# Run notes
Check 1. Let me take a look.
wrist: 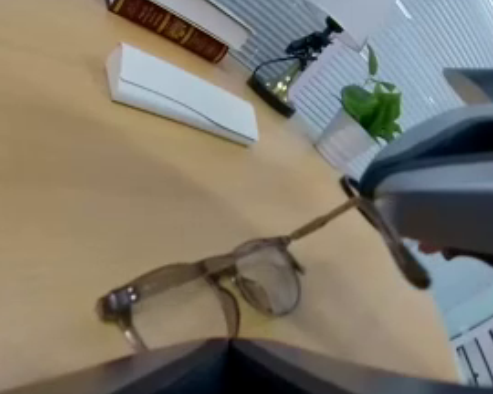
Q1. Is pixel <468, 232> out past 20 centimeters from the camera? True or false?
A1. false

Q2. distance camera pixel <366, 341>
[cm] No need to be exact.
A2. 21 centimeters

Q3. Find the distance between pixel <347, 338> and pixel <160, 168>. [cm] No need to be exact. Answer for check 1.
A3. 19 centimeters

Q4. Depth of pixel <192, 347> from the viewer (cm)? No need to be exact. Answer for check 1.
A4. 9 centimeters

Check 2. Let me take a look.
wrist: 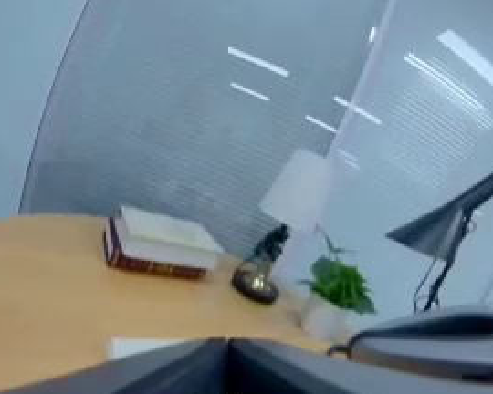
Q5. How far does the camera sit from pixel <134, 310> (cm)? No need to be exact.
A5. 42 centimeters

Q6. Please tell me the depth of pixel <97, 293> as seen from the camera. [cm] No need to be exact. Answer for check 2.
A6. 42 centimeters

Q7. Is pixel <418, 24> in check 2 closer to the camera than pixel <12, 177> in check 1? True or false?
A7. false

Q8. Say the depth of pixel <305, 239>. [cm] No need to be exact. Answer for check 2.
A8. 104 centimeters

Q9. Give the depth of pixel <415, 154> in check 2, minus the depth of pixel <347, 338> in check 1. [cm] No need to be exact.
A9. 82 centimeters

